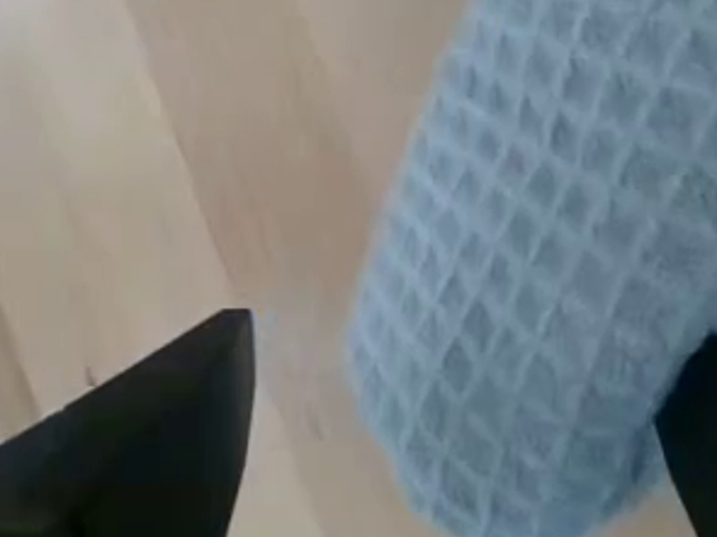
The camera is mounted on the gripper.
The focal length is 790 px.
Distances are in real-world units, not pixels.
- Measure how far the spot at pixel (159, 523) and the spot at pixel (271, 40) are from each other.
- approx. 124 mm
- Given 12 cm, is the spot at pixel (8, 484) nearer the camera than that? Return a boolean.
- true
